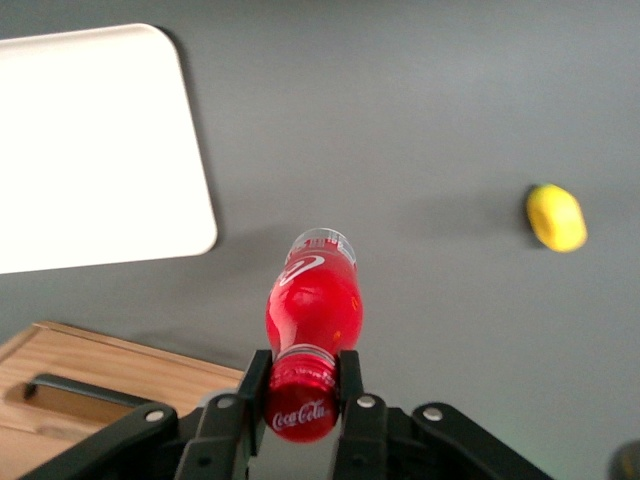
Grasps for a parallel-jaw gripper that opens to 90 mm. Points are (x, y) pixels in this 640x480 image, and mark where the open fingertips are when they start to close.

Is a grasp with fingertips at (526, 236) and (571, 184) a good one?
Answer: Yes

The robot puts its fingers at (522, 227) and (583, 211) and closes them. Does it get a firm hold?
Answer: Yes

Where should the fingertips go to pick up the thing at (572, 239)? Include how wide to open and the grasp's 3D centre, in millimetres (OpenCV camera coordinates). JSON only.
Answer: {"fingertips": [[518, 222], [586, 207]], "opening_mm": 83, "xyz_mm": [278, -31, 468]}

